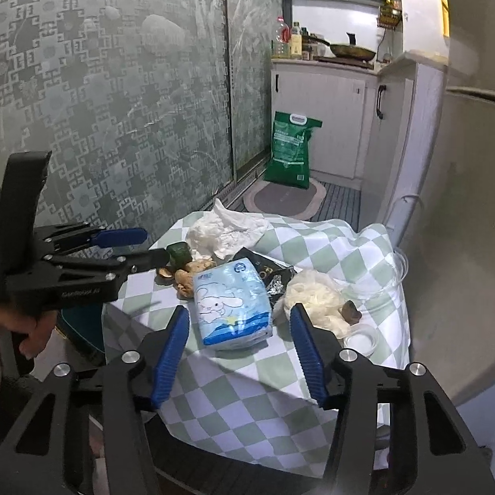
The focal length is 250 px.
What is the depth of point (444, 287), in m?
0.230
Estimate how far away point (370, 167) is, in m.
0.893
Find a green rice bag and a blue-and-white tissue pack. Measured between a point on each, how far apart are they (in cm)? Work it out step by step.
Green rice bag: pixel (287, 167), depth ≈ 130.8 cm
Blue-and-white tissue pack: pixel (231, 299), depth ≈ 19.6 cm
Difference in the image plane ≈ 55.2 cm
Depth difference = 130.8 - 19.6 = 111.2 cm
Total distance = sqrt(difference in the image plane^2 + depth difference^2) = sqrt(55.2^2 + 111.2^2) = 124.1 cm
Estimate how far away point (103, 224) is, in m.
0.553
